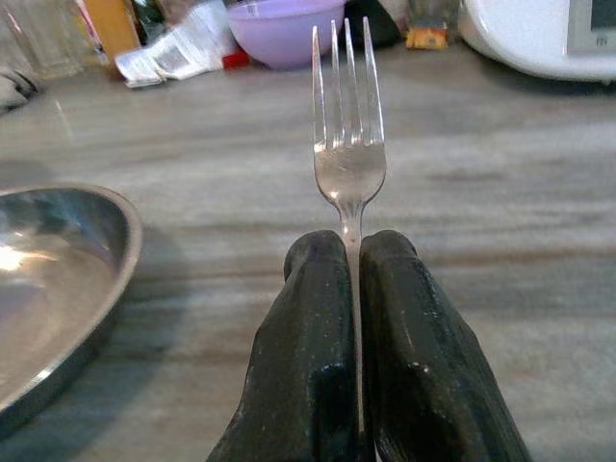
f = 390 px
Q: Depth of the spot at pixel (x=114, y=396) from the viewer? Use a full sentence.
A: The spot at pixel (x=114, y=396) appears at a camera distance of 5in.
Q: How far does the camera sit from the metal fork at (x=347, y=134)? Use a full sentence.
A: From the look of it, the metal fork at (x=347, y=134) is 5in from the camera.
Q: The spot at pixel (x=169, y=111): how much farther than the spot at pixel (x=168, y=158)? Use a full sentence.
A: Compared with the spot at pixel (x=168, y=158), the spot at pixel (x=169, y=111) is farther from the lens by 4in.
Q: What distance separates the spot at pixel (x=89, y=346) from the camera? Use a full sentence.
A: The spot at pixel (x=89, y=346) appears at a camera distance of 5in.
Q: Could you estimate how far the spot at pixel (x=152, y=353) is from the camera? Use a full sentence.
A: The camera sees the spot at pixel (x=152, y=353) at a depth of 6in.
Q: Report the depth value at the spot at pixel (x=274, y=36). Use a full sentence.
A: Measured from the camera, the spot at pixel (x=274, y=36) is 16in away.
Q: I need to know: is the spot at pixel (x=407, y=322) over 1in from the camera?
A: Yes
